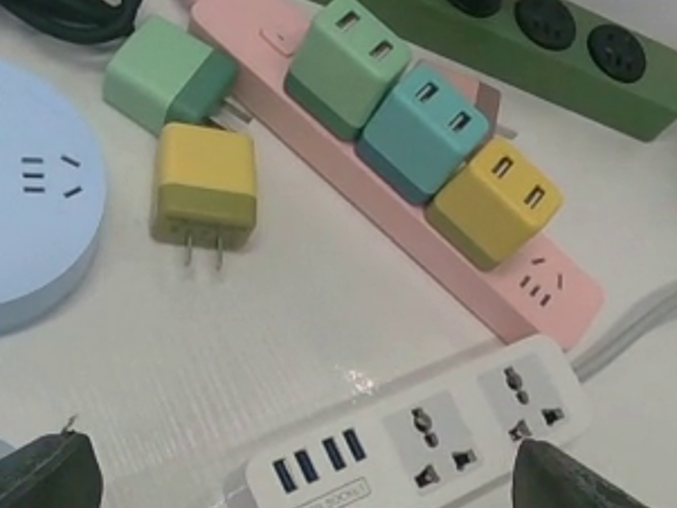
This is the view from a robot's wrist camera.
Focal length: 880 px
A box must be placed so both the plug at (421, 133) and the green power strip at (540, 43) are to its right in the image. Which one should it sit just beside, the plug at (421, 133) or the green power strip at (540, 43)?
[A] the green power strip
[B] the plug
B
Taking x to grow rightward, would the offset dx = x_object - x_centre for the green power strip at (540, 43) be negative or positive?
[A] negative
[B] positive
B
